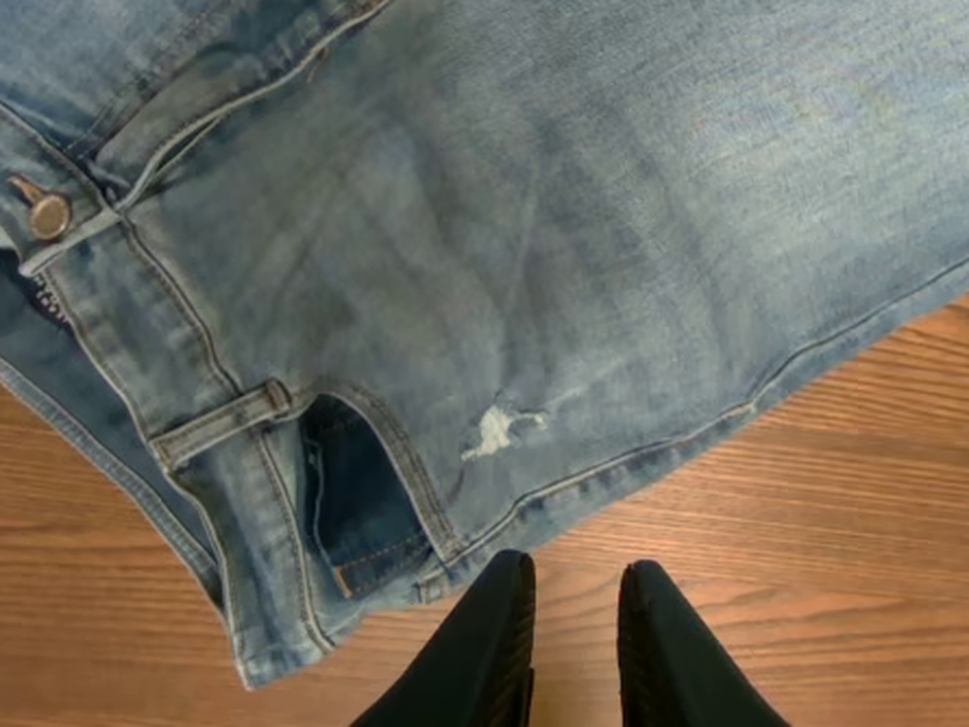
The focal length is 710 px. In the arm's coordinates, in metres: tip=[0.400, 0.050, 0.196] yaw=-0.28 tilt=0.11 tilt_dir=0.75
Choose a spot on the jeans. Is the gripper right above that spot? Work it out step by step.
Jeans: at (397, 225)
Spot straight below the gripper: (551, 244)
Gap right in the image ≈ -0.060 m
Gap up in the image ≈ 0.008 m
Image right, in the arm's axes = (cos(yaw), sin(yaw)) = (cos(-0.28), sin(-0.28)) = (0.961, -0.276)
Image up, in the arm's axes = (-sin(yaw), cos(yaw)) = (0.276, 0.961)
Move = gap right × image right + gap up × image up = -0.060 × (0.961, -0.276) + 0.008 × (0.276, 0.961) = (-0.055, 0.024) m
New position = tip + move = (0.400, 0.050) + (-0.055, 0.024) = (0.345, 0.074) m
Length of the move = √((-0.055)² + 0.024²) = 0.060 m
Lined up (within 0.02 m)? 0.060 ≥ 0.02, so no
